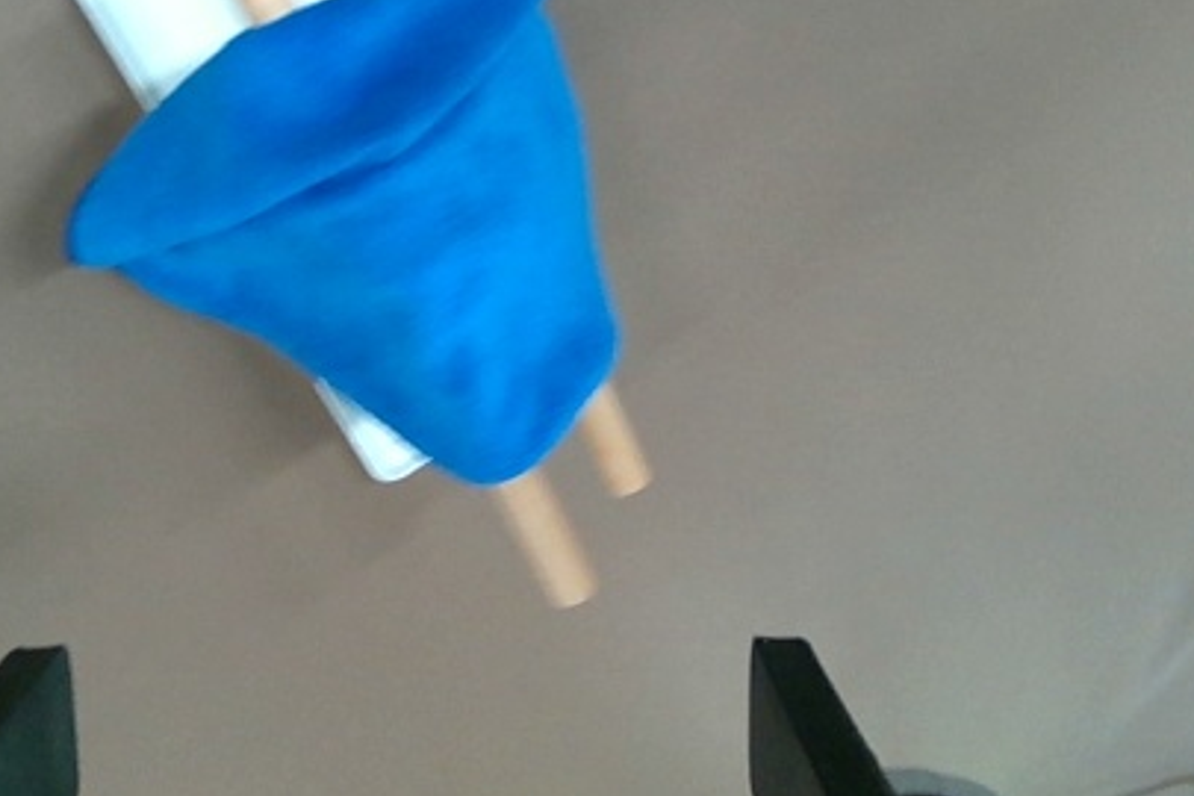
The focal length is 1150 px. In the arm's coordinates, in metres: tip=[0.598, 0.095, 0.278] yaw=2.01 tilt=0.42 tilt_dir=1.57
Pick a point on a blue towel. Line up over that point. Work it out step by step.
Blue towel: at (352, 190)
Going straight down, the gripper lands at: (206, 283)
Error right in the picture ≈ 0.031 m
Error up in the picture ≈ 0.037 m
Picture right, in the arm's axes = (cos(yaw), sin(yaw)) = (cos(2.01), sin(2.01)) = (-0.425, 0.905)
Picture up, in the arm's axes = (-sin(yaw), cos(yaw)) = (-0.905, -0.425)
Move = error right × picture right + error up × picture up = 0.031 × (-0.425, 0.905) + 0.037 × (-0.905, -0.425) = (-0.047, 0.012) m
Goal = tip + move = (0.598, 0.095) + (-0.047, 0.012) = (0.551, 0.107) m
Length of the move = √((-0.047)² + 0.012²) = 0.049 m
Lined up to begin with (within 0.02 m)? 0.049 ≥ 0.02, so no
